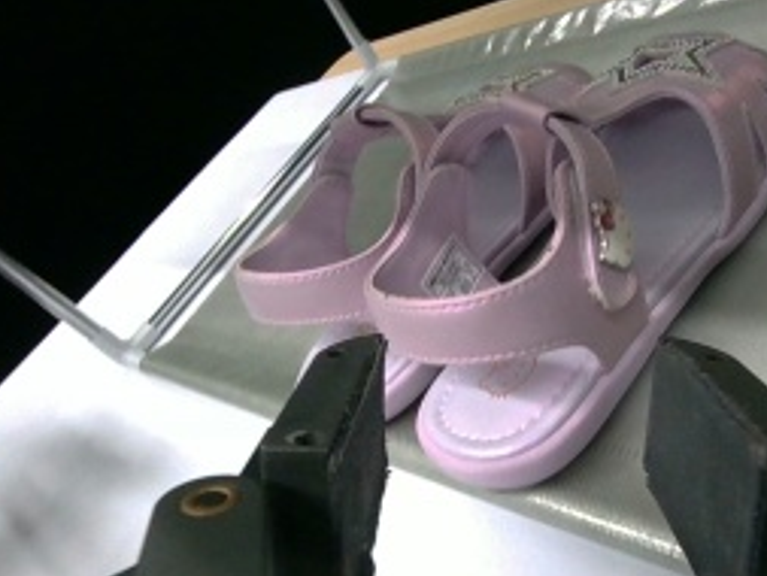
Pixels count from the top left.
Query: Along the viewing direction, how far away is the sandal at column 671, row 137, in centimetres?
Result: 24
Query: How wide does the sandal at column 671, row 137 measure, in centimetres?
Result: 8
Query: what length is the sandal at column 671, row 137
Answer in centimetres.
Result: 15
